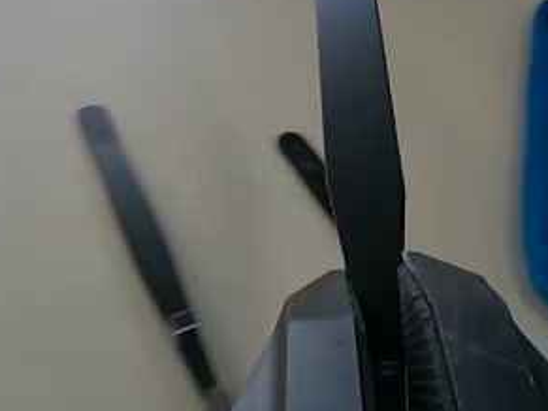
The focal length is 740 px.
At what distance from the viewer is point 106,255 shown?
0.616 ft

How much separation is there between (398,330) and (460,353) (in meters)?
0.019

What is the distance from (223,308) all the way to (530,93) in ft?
0.444

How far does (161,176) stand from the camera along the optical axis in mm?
208

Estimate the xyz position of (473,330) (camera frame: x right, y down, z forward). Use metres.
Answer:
(0.020, 0.012, 0.073)

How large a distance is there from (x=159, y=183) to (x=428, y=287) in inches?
5.30

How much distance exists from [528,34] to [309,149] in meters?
0.108

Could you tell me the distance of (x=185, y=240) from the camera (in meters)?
0.194

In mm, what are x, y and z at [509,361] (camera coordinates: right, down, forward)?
(22, 15, 69)

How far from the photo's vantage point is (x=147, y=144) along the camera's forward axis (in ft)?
0.709

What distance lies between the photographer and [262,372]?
0.240 feet

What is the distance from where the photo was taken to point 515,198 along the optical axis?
0.713 ft

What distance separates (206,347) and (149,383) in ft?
0.051

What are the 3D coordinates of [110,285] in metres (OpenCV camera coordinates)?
(-0.040, 0.019, 0.182)

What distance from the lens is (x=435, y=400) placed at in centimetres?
6.8

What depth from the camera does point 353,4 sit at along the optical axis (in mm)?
125

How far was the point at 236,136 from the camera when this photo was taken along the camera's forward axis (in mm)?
223
